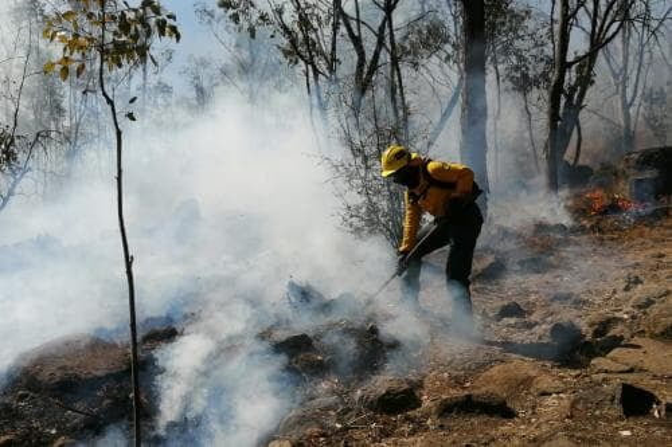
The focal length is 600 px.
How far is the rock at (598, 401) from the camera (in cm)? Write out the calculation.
Endpoints: (567, 408), (621, 406)
Physical span ≈ 31.3 cm
Apparent span = √((621 - 567)² + (408 - 406)²) = 54 px
Distance = focal length · physical span / apparent span = 600 · 31.3 / 54 = 347.8 cm
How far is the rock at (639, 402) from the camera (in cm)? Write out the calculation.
Endpoints: (617, 402), (661, 402)
Physical span ≈ 24.6 cm
Apparent span = 661 - 617 = 44 px
Distance = focal length · physical span / apparent span = 600 · 24.6 / 44 = 335.5 cm
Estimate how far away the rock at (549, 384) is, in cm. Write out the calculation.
Endpoints: (531, 388), (566, 386)
Physical span ≈ 23.1 cm
Apparent span = √((566 - 531)² + (388 - 386)²) = 35 px
Distance = focal length · physical span / apparent span = 600 · 23.1 / 35 = 396.0 cm
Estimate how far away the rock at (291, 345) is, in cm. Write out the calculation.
Endpoints: (275, 351), (312, 339)
Physical span ≈ 34.3 cm
Apparent span = √((312 - 275)² + (351 - 339)²) = 39 px
Distance = focal length · physical span / apparent span = 600 · 34.3 / 39 = 527.7 cm
